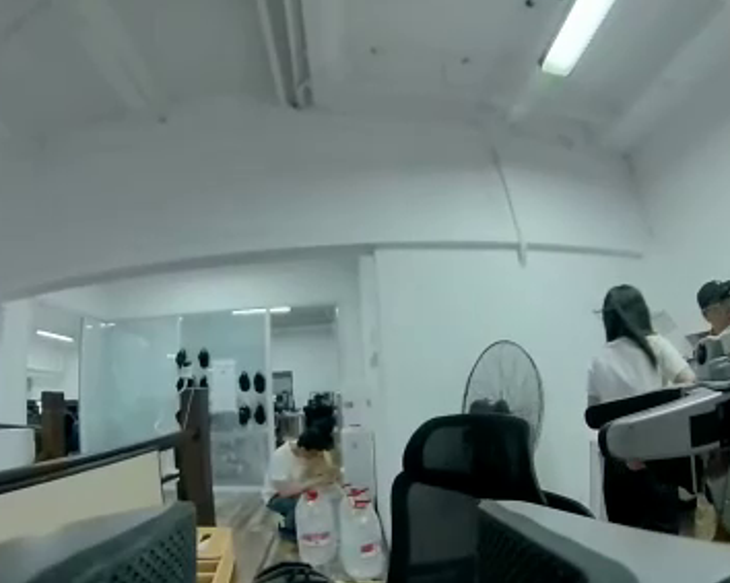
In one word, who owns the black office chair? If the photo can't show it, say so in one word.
Unknown
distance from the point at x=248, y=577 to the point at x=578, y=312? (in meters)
2.49
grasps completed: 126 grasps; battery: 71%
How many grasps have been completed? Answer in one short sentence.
126 grasps have been completed.
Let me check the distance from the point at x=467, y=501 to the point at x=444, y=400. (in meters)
1.32
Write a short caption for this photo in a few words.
People busy in a white-walled office
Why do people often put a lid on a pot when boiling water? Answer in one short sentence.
A lid keeps the heat in, so the water boils faster.
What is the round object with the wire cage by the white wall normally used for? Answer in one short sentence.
It is a fan, normally used to move air and keep people cool.
